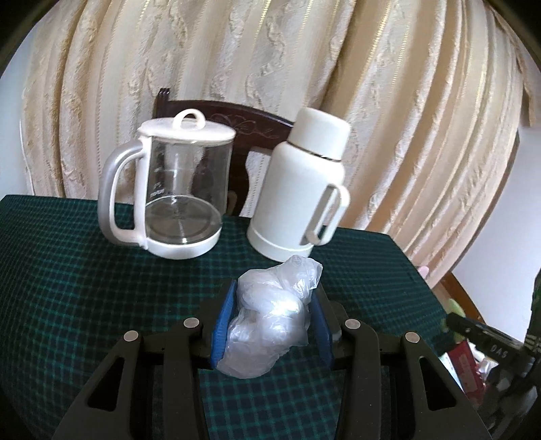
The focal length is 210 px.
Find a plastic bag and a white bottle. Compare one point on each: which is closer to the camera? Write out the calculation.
Plastic bag: pixel (273, 298), depth ≈ 9.6 cm
White bottle: pixel (303, 180), depth ≈ 27.9 cm
Depths: 9.6 < 27.9
Closer: plastic bag
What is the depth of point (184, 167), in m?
0.229
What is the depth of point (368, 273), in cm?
39.3
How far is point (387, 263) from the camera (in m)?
0.449
